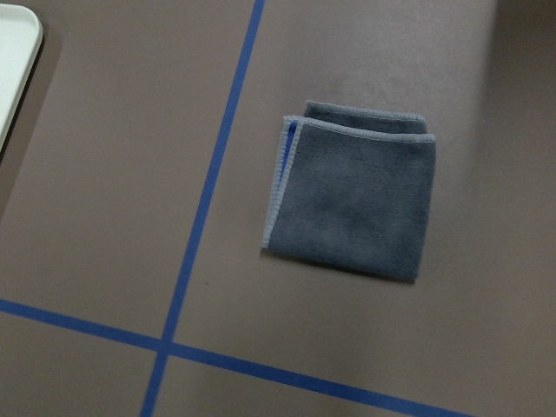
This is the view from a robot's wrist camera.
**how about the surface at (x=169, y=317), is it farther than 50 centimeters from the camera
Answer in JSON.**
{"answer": false}

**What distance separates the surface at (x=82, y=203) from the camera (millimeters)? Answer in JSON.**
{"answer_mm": 363}

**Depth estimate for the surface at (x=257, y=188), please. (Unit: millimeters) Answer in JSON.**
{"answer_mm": 347}

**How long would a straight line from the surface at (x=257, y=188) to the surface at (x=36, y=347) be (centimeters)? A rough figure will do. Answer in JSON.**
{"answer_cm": 23}

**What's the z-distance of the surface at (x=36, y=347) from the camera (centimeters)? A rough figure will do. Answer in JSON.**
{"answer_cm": 34}

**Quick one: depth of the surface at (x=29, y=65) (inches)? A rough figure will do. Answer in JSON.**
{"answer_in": 16}

